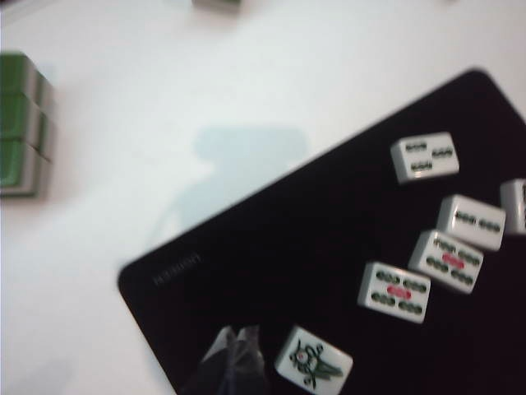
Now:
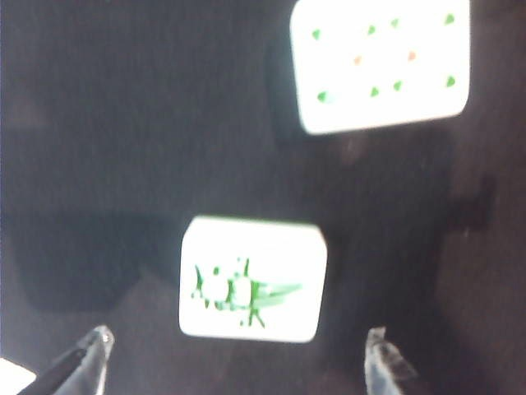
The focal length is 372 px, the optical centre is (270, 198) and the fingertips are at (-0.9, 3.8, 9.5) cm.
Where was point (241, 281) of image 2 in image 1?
[314, 358]
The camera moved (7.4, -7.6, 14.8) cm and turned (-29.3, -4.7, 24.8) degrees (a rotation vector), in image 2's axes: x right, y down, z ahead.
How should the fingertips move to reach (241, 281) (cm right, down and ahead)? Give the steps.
Match in image 1: (314, 358)
Lens distortion: small
Corrected for the turn = (314, 358) rotated by (29.3, 4.7, -24.8) degrees = (362, 127)
Disparity in y = 127 − 281 = -154 px
Pixels from centre = 127 − 198 = -71 px
Depth = (focal length × move down − pixels from centre × move ahead) ÷ disparity = (372 × (-7.6) − (-71) × 14.8) ÷ (-154) = (-2827.2 − (-1050.8)) ÷ (-154) = -1776.4 ÷ (-154) = 11.5 cm
Right of the camera = (x − centre x) × depth ÷ focal length = (241 − 270) × 11.5 ÷ 372 = -0.9 cm
Down from the camera = (y − centre y) × depth ÷ focal length = (281 − 198) × 11.5 ÷ 372 = 2.6 cm
From the fingertips = (right, down, depth) − fingertips = (-0.9, 2.6, 11.5) − (-0.9, 3.8, 9.5) = (0.0, -1.2, 2.0) cm
Between the fingers? no
